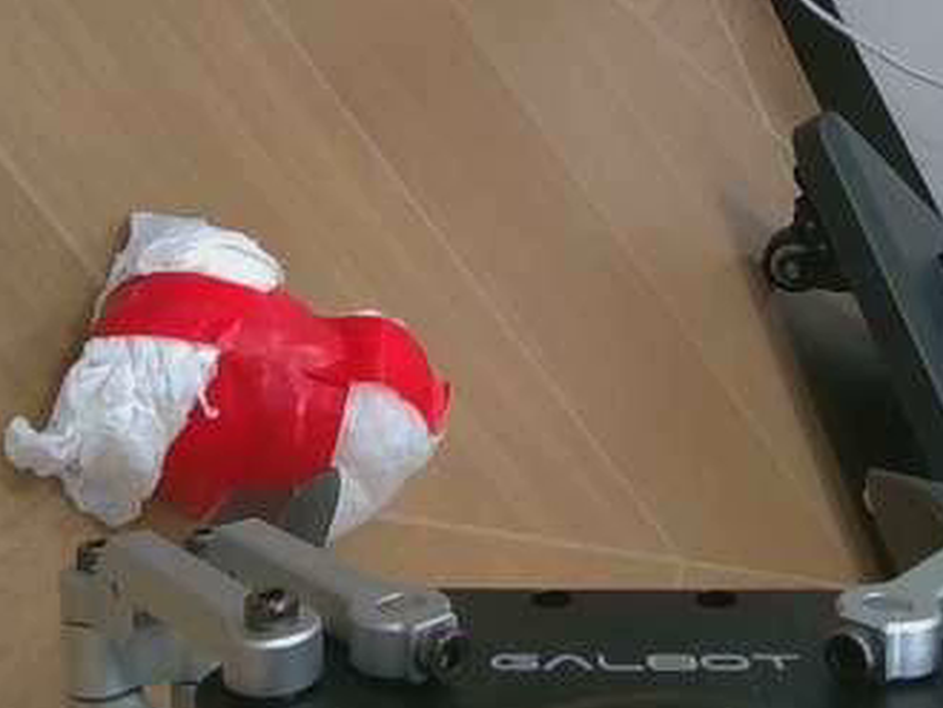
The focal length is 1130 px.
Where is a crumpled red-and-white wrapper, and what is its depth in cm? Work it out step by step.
Location: (233, 391)
Edge pixels: (85, 331), (388, 500)
Span in the image = sqrt((388 - 85)**2 + (500 - 331)**2) = 347 px
Physical span ~ 7.4 cm
Distance from the camera = focal length * physical span / span in the image = 1130 * 7.4 / 347 = 24.1 cm
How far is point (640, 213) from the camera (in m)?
0.590
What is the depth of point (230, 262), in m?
0.251
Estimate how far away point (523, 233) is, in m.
0.468
